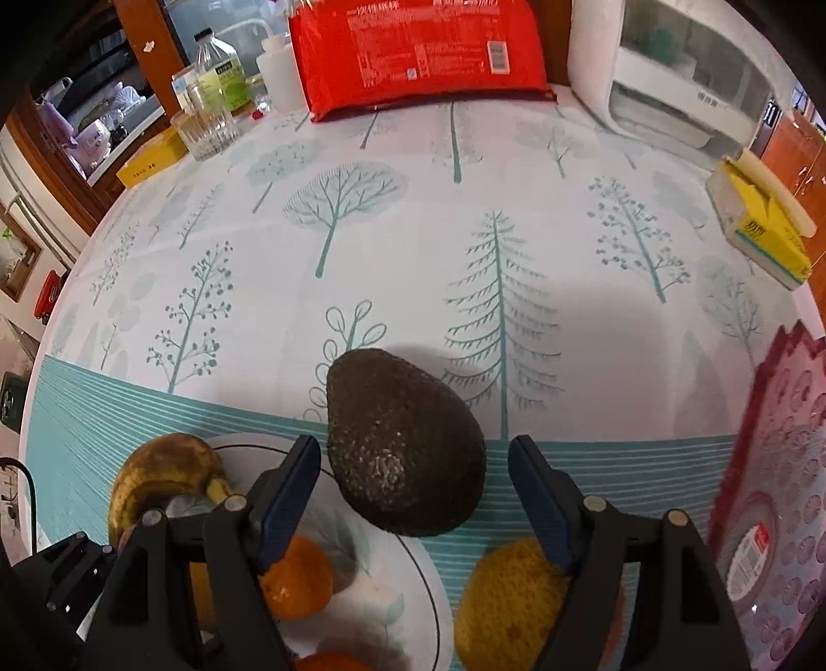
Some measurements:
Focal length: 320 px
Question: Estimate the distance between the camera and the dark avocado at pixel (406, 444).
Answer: ~93 mm

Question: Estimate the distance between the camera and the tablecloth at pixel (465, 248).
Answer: ~183 mm

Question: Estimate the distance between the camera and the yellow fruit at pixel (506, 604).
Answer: ~72 mm

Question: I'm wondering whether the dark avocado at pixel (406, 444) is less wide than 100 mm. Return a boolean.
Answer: True

